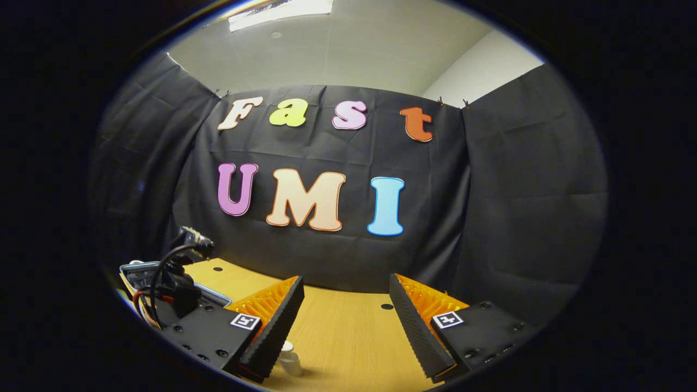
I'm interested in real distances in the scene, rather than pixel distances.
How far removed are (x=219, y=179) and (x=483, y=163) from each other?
57.77 inches

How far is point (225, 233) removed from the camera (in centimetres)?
77.7

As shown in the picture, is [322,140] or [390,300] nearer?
[390,300]

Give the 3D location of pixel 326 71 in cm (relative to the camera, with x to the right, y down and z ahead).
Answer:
(-30.4, -207.8, 182.0)

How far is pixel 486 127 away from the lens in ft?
2.152

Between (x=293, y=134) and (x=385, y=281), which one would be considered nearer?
(x=385, y=281)

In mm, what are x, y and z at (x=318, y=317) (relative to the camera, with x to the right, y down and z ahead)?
(-113, 496, 508)

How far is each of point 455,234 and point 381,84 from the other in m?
2.473

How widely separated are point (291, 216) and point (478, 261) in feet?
3.127

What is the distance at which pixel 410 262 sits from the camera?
793mm

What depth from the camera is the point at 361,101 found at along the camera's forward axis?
3.066ft

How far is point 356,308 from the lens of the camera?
609 mm

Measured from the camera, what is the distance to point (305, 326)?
17.13 inches

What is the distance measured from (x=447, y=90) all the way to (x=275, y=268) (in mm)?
2394

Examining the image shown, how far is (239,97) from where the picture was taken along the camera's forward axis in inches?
37.05

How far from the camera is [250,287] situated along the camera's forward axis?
601mm

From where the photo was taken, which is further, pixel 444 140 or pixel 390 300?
pixel 444 140
